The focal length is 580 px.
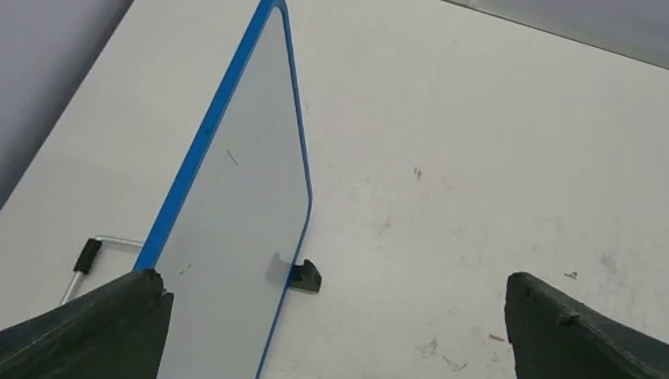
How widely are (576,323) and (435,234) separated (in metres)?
0.381

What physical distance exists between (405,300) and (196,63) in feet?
0.942

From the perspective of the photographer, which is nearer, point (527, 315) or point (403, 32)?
point (527, 315)

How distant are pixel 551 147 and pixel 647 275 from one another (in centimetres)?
14.2

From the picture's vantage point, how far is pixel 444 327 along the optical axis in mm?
437

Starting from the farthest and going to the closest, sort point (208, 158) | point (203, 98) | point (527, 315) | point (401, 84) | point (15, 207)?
point (401, 84)
point (203, 98)
point (15, 207)
point (208, 158)
point (527, 315)

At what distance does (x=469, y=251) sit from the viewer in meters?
0.474

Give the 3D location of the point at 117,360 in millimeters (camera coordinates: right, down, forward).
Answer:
(-45, 35, 118)

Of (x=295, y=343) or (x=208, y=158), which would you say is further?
(x=295, y=343)

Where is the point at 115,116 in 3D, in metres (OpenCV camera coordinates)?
(-0.186, -0.061, 0.499)

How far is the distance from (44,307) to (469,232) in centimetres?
33.2

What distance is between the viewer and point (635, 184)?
1.736 feet

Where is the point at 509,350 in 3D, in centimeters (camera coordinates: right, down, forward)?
(13.5, 12.3, 43.3)

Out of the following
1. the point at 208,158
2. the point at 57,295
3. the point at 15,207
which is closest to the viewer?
the point at 208,158

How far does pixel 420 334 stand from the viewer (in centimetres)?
43.2

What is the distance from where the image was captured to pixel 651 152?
55.2 centimetres

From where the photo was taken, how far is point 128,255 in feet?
1.439

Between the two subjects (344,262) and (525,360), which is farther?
(344,262)

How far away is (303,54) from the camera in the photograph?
0.561m

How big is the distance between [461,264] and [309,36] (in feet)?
0.879

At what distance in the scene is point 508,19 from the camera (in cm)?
62.6

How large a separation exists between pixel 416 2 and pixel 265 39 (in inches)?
15.24

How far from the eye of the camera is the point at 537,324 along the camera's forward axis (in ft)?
0.390
